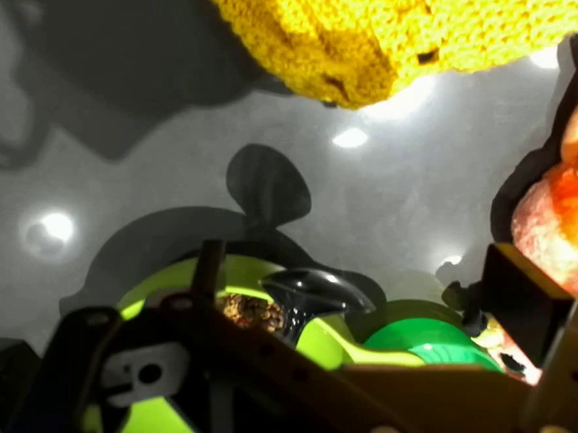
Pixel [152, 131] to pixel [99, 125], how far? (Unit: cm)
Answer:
3.6 centimetres
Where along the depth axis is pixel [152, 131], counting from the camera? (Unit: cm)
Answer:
The depth is 32.0 centimetres.
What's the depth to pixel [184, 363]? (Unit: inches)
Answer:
The camera is 4.3 inches from pixel [184, 363].
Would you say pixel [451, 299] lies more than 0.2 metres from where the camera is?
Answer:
yes
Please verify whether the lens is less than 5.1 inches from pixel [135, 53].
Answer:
no
